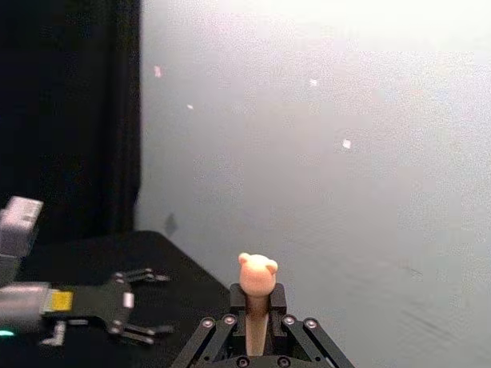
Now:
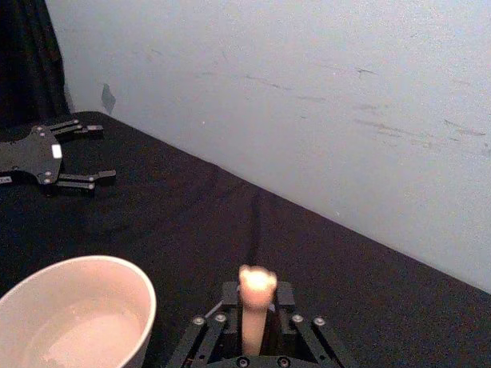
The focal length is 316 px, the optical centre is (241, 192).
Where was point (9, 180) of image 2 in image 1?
[86, 323]
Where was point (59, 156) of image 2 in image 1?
[129, 305]
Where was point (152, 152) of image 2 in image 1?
[200, 285]
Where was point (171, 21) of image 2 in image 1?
[238, 181]
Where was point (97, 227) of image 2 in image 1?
[139, 367]
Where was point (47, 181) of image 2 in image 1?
[115, 330]
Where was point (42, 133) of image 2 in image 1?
[120, 279]
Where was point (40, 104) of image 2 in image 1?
[112, 218]
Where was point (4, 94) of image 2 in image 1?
[87, 207]
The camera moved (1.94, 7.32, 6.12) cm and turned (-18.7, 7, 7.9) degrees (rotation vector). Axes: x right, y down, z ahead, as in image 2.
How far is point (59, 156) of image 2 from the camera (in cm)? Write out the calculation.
Match in image 1: (129, 305)
Lens distortion: small
Without the rotation = (129, 305) rotated by (18.7, -7, -7.9) degrees = (102, 217)
Parallax in y = 217 - 156 = 61 px
Pixels from centre = 217 - 192 = 25 px
Depth = (focal length * move down - pixels from centre * move ahead) / parallax = (316 * 7.32 - 25 * 6.12) / 61 = (2313.12 - 153) / 61 = 2160.12 / 61 = 35.4 cm
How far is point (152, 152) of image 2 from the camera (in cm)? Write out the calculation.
Match in image 1: (200, 285)
Lens distortion: small
Without the rotation = (200, 285) rotated by (18.7, -7, -7.9) degrees = (168, 188)
Parallax in y = 188 - 152 = 36 px
Pixels from centre = 188 - 192 = -4 px
Depth = (focal length * move down - pixels from centre * move ahead) / parallax = (316 * 7.32 - (-4) * 6.12) / 36 = (2313.12 - (-24.48)) / 36 = 2337.6 / 36 = 64.9 cm
